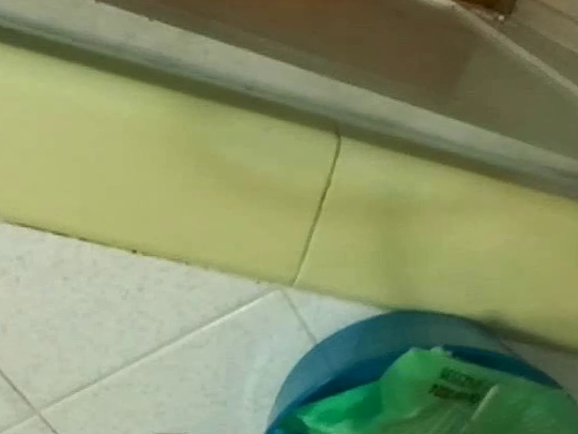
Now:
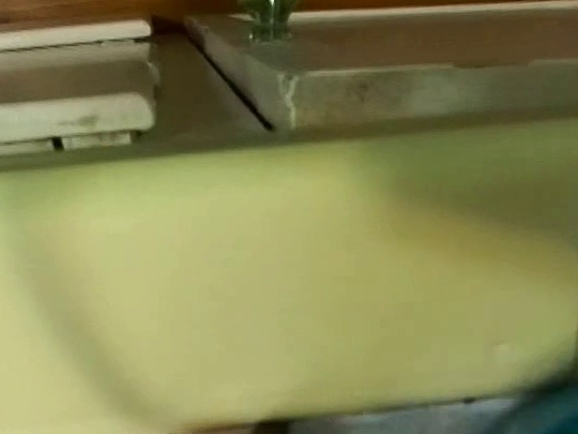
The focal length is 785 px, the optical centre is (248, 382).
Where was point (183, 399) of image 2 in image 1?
out of view
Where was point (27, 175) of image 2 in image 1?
out of view
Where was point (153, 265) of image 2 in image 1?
out of view
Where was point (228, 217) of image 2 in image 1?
out of view
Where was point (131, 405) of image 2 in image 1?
out of view
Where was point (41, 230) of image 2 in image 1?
out of view
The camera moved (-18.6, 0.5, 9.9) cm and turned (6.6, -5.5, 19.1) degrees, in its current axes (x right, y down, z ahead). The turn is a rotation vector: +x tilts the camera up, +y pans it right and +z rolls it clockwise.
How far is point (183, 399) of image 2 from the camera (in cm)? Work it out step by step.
Same point in image 1: out of view, so can't triangulate
Estimated depth ≈ 15.6 cm
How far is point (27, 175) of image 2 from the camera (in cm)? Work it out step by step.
Same point in image 1: out of view, so can't triangulate
Estimated depth ≈ 13.9 cm
